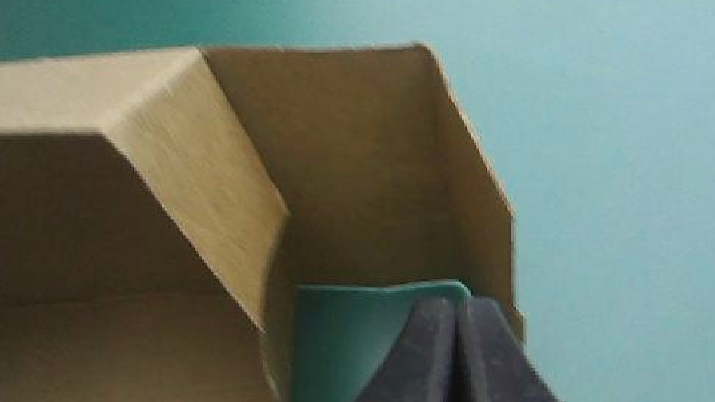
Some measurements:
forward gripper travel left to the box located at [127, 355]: 9 inches
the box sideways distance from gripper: left 7 inches
